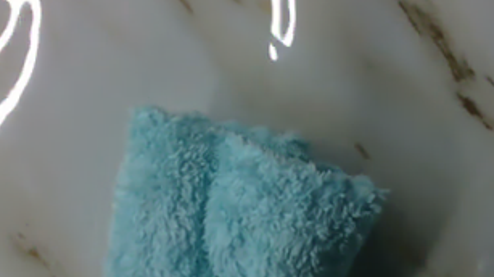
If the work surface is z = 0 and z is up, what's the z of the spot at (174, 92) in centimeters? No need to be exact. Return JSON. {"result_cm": 0}
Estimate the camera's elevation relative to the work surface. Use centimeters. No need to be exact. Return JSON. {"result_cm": 29}
